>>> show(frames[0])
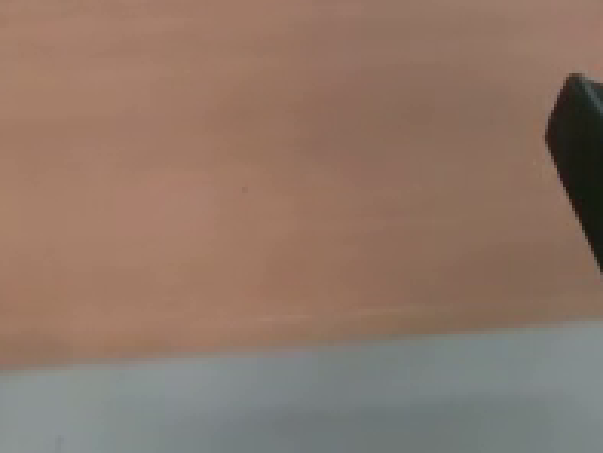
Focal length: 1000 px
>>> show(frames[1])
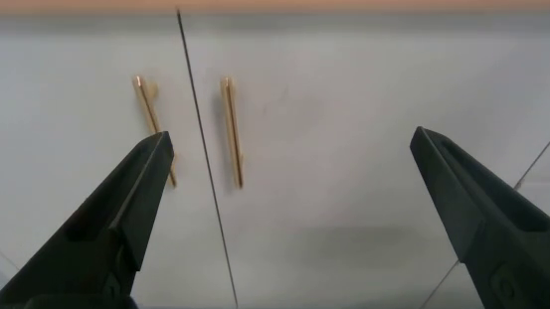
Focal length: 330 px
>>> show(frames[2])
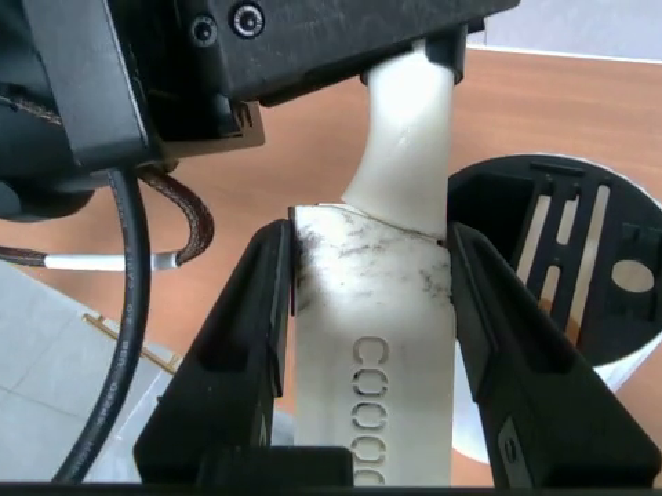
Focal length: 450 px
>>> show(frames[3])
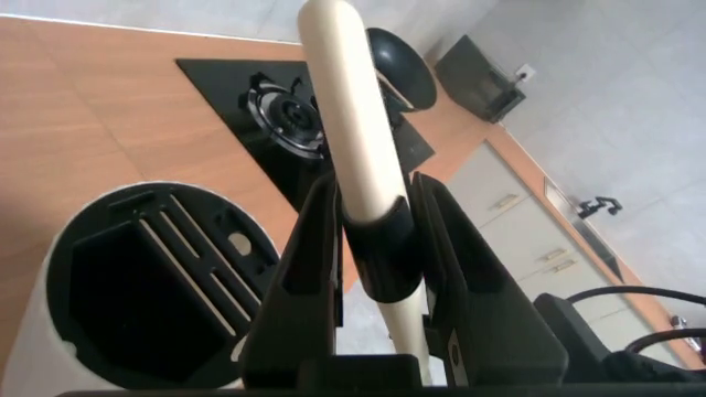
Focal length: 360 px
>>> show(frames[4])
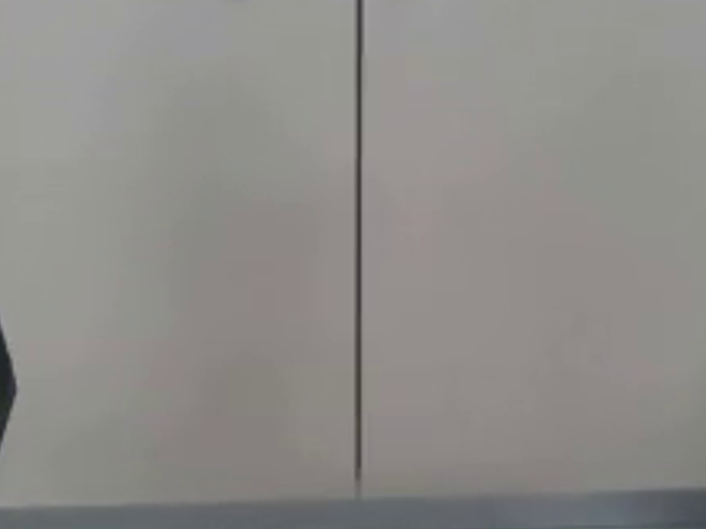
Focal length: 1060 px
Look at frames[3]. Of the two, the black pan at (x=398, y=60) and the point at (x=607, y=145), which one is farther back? the point at (x=607, y=145)
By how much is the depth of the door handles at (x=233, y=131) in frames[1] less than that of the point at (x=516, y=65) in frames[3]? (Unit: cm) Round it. 123 centimetres
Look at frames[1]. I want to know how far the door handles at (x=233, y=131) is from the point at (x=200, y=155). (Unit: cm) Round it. about 7 centimetres
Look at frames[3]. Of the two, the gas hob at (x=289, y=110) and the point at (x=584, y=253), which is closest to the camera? the gas hob at (x=289, y=110)
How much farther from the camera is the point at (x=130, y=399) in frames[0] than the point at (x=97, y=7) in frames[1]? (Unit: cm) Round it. 16 centimetres
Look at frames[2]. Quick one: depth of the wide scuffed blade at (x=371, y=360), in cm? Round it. about 12 centimetres
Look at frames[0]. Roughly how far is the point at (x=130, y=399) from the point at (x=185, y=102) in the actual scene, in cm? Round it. about 14 centimetres
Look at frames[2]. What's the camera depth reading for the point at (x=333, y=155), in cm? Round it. about 65 centimetres
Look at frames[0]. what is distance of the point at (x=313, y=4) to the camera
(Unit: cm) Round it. about 52 centimetres
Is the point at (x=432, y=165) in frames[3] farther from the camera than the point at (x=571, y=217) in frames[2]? yes
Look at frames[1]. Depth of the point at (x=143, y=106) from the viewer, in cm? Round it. about 31 centimetres
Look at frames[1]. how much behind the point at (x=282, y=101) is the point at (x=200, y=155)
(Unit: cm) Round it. about 5 centimetres
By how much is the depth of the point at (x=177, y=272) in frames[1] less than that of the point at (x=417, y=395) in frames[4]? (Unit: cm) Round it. 16 centimetres
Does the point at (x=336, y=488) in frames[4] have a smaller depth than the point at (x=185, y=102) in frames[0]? no
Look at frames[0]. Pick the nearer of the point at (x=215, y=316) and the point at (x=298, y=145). the point at (x=215, y=316)
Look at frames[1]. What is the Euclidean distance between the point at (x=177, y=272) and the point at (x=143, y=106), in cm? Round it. about 40 centimetres
